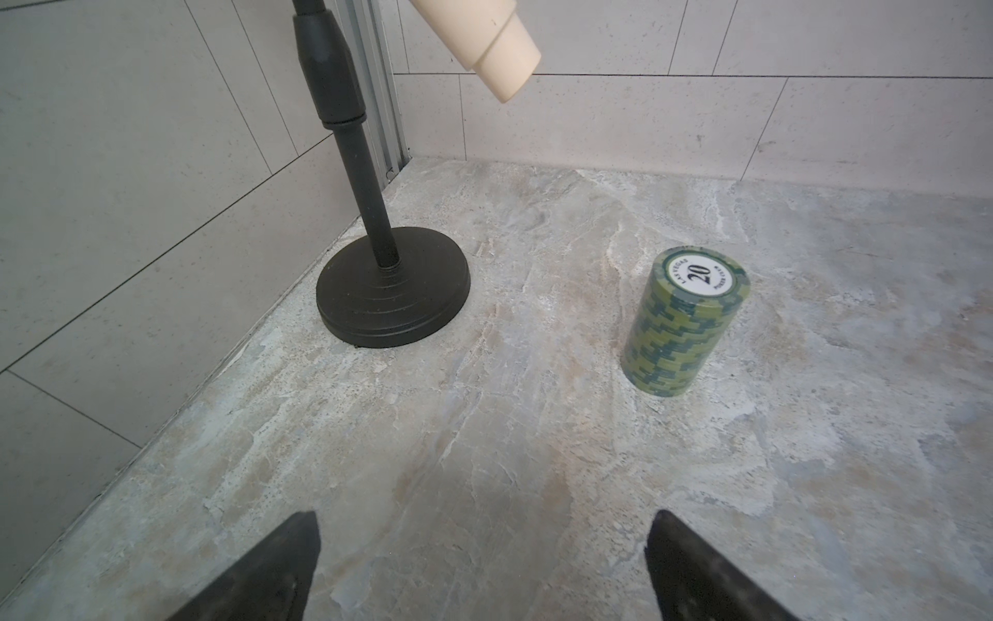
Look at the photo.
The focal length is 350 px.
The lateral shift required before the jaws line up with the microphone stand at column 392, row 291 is 6.3cm to the left.
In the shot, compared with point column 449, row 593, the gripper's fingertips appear higher.
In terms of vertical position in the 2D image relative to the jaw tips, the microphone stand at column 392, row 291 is further up.
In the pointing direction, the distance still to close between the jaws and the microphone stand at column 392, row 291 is 16.3cm.
